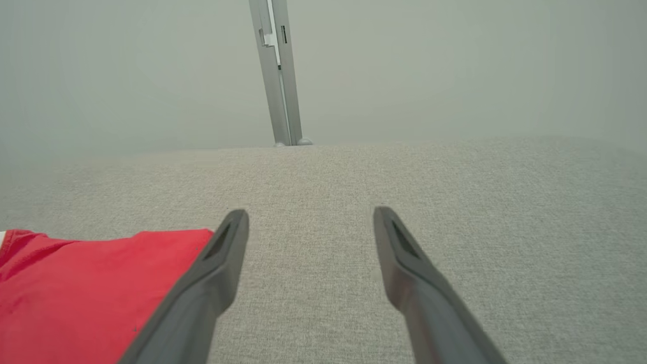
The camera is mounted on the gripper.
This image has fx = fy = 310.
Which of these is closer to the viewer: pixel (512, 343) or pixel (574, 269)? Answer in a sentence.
The nearer one is pixel (512, 343).

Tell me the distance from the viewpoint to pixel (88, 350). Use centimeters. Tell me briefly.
Approximately 16.2 cm.

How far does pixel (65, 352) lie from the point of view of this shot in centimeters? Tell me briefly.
Maybe 16.2 cm.

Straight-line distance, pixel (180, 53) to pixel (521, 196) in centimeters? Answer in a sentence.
That's roughly 72.5 cm.

